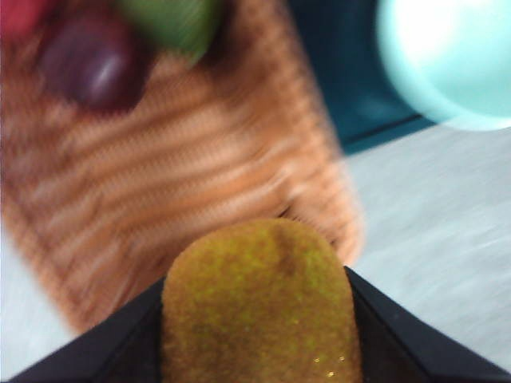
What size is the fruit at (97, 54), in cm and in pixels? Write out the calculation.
Physical size ~ 5.1 cm
Edges: (77, 101), (115, 15)
Size in the image = sqrt((115 - 77)**2 + (101 - 15)**2) = 94 px
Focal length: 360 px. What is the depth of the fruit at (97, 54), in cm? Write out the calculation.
Depth = focal length * physical size / size in the image = 360 * 5.1 / 94 = 19.5 cm
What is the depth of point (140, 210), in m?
0.267
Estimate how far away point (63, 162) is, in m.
0.248
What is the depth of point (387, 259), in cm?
28.6
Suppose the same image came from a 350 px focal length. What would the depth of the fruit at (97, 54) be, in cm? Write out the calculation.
Depth = focal length * physical size / size in the image = 350 * 5.1 / 94 = 19.0 cm
